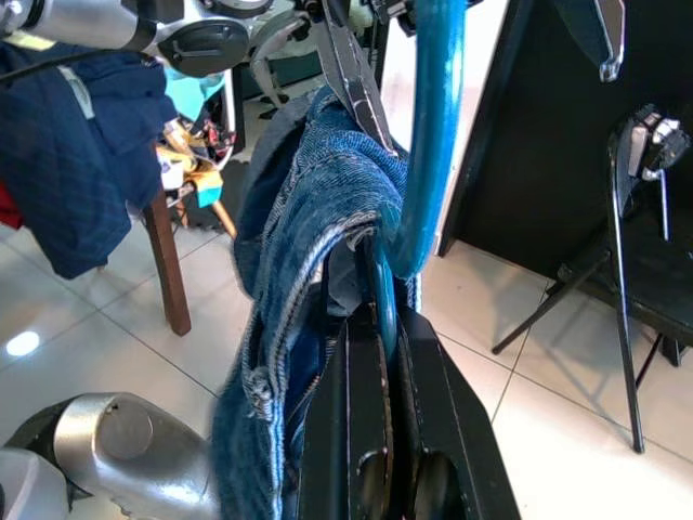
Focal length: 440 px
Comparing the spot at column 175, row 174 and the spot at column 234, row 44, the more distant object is the spot at column 175, row 174.
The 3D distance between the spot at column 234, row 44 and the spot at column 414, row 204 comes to 11 inches.
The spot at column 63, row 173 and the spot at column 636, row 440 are 52 inches apart.
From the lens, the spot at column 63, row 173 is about 27 inches away.
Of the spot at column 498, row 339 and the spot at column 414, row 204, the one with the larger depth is the spot at column 498, row 339.
